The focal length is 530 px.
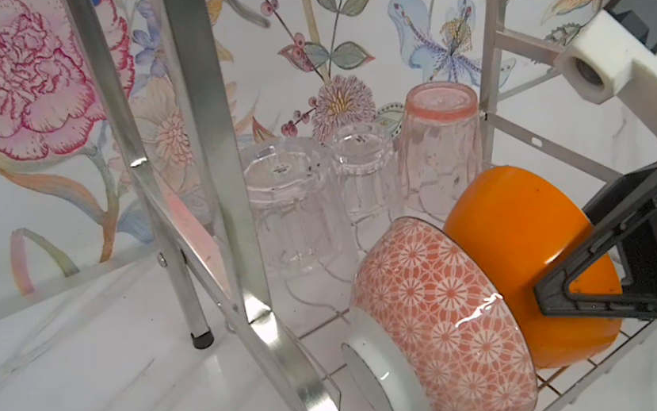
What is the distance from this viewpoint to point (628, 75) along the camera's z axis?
257 mm

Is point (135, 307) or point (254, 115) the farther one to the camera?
point (254, 115)

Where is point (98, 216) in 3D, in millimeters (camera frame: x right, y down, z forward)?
(-218, 13, 534)

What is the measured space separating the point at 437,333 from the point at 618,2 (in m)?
0.163

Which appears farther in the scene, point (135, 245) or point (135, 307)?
point (135, 245)

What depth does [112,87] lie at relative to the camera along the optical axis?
31.4 centimetres

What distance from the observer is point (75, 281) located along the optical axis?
538mm

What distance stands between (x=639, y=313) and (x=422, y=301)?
9.7 cm

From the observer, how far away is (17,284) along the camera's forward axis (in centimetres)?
51.4

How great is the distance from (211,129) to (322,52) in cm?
45.7

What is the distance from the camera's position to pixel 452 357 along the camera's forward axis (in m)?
0.225

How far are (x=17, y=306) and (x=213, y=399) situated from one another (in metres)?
0.255

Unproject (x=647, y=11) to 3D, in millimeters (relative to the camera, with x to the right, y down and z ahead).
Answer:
(145, -81, 243)

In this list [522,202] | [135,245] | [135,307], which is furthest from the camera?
[135,245]

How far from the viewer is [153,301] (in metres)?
0.465

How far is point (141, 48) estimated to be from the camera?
20.08 inches

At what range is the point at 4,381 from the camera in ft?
1.343

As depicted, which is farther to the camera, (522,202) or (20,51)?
(20,51)

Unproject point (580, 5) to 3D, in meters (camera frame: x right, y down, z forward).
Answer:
(0.373, -0.270, 0.797)

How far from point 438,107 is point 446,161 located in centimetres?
4.0

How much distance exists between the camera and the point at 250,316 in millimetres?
213

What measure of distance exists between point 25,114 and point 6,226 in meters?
0.095

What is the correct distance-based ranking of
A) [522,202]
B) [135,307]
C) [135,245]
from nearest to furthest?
[522,202] < [135,307] < [135,245]
